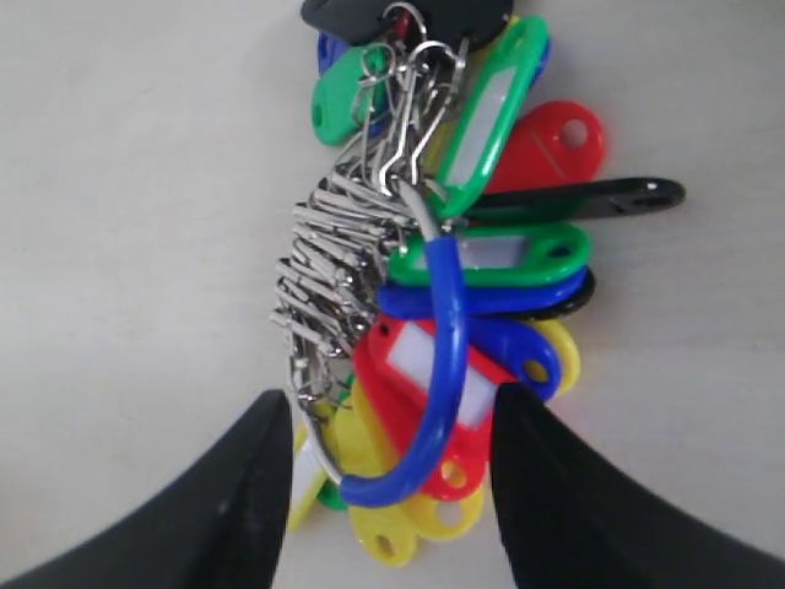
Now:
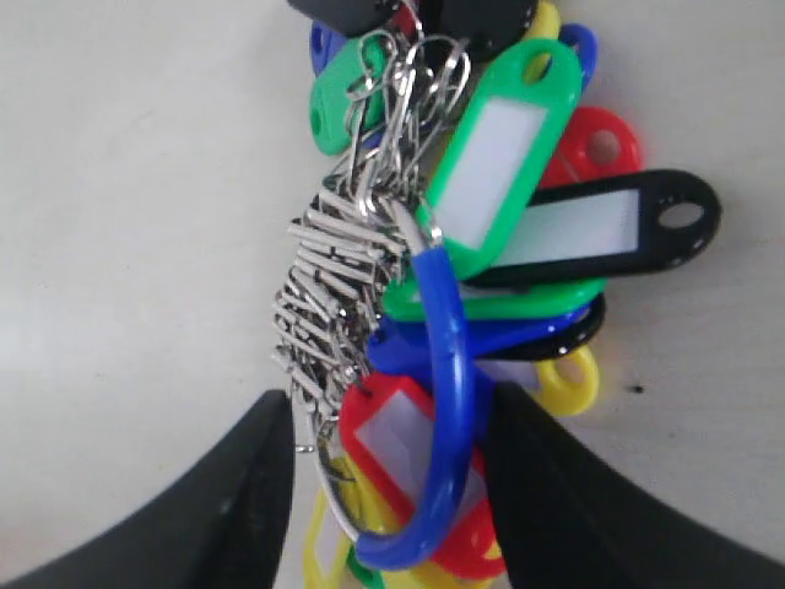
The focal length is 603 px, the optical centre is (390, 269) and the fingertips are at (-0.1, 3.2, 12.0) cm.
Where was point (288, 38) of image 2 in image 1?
[296, 44]
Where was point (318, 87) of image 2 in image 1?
[322, 85]
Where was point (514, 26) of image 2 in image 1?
[498, 25]
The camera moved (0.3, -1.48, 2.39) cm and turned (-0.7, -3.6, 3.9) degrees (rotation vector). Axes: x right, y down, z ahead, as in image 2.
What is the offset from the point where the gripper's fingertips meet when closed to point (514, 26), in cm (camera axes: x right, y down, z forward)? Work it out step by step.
Match in image 1: (498, 25)
Lens distortion: small
With the camera's turn undone = (498, 25) rotated by (0.7, 3.6, -3.9) degrees = (521, 5)
Disparity in y = 5 - 26 = -21 px
Pixels from centre = 5 - 269 = -264 px
Depth = (focal length * move down - pixels from centre * move ahead) / disparity = (603 * (-1.48) - (-264) * 2.39) / (-21) = (-892.44 - (-630.96)) / (-21) = -261.48 / (-21) = 12.5 cm
Right of the camera = (x - centre x) * depth / focal length = (514 - 390) * 12.5 / 603 = 2.6 cm
Down from the camera = (y - centre y) * depth / focal length = (26 - 269) * 12.5 / 603 = -5.0 cm
From the fingertips = (right, down, depth) - fingertips = (2.6, -5.0, 12.5) - (-0.1, 3.2, 12.0) = (2.7, -8.2, 0.5) cm
Would the fingertips close on that exact spot? no
